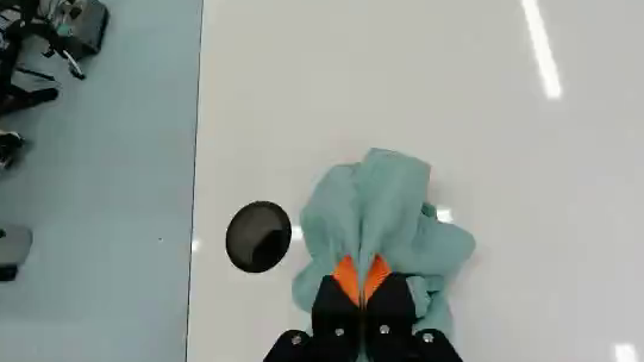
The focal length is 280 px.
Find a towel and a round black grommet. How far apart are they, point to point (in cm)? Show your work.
Towel: pixel (368, 210), depth ≈ 19.2 cm
Round black grommet: pixel (257, 243), depth ≈ 32.1 cm
Gap across the image ≈ 12.6 cm
Depth gap = 32.1 - 19.2 = 12.9 cm
Distance = √(gap across the image² + depth gap²) = √(12.6² + 12.9²) = 18.0 cm
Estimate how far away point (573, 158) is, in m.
0.28
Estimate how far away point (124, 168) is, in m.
1.47
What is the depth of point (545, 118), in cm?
29.9
